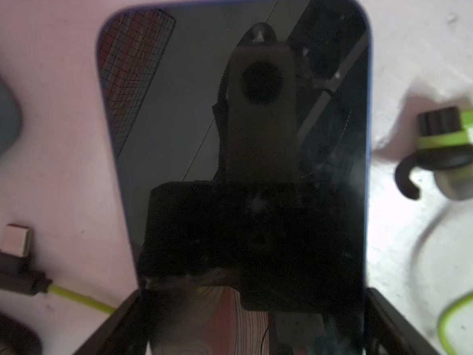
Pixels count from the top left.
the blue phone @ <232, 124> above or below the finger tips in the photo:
above
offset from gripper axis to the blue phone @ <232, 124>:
left 0.2 inches / up 2.4 inches
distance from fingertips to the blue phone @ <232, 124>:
2.4 inches
